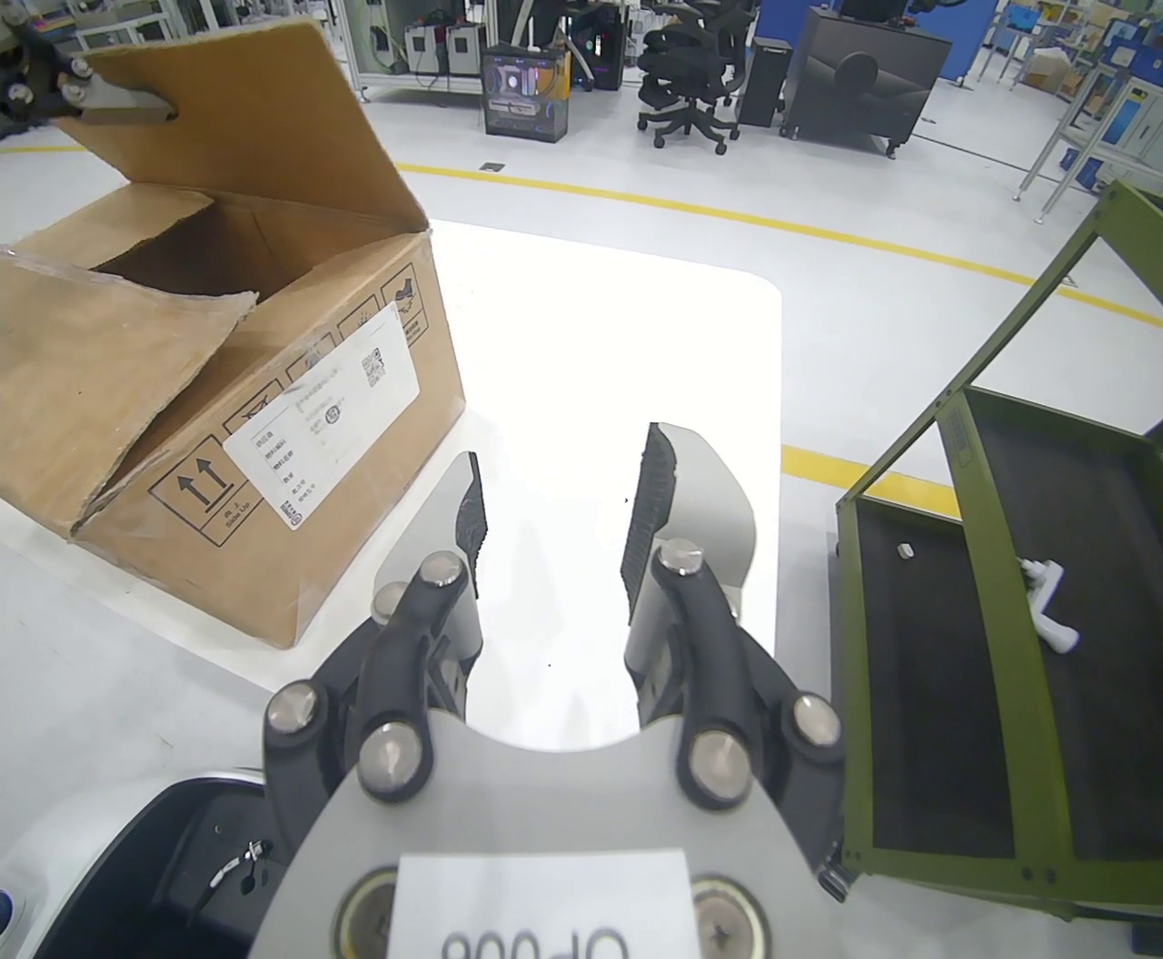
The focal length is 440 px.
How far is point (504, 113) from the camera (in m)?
2.507
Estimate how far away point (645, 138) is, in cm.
265.4
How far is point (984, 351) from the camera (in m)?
0.610
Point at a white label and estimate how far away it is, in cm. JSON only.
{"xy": [326, 427], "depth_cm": 24.4}
